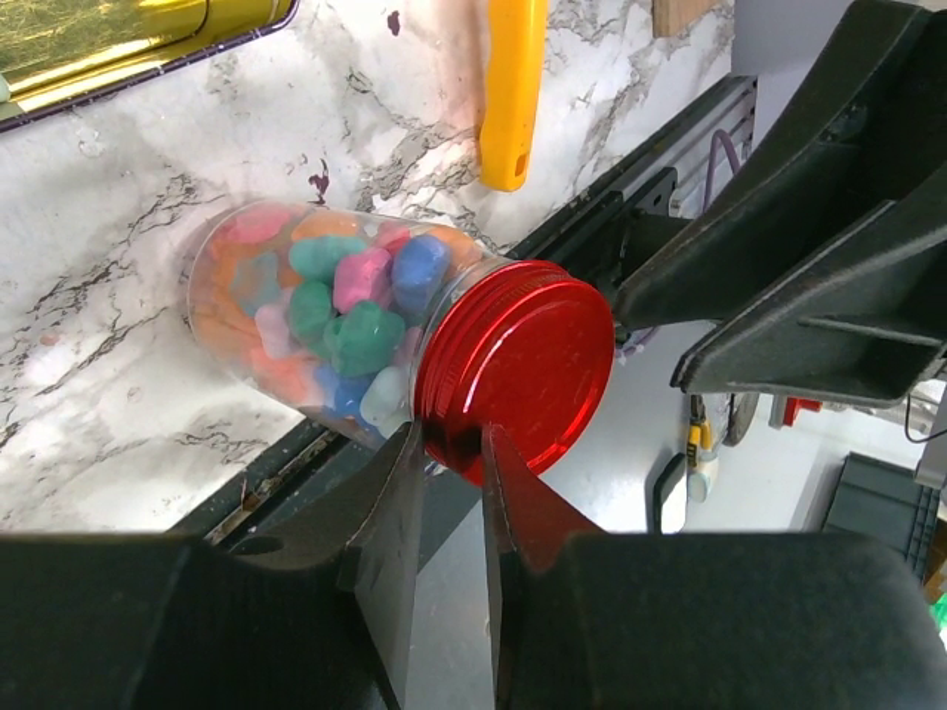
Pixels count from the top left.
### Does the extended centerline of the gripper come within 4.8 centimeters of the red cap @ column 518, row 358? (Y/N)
Y

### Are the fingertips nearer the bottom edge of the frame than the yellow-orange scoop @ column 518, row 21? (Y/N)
Y

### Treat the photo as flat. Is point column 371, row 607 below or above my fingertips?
below

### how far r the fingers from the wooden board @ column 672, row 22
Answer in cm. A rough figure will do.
43 centimeters

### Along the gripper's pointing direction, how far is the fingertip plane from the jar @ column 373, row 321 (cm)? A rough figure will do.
3 centimeters

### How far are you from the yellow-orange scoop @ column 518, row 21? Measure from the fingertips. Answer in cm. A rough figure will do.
21 centimeters

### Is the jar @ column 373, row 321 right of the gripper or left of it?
left

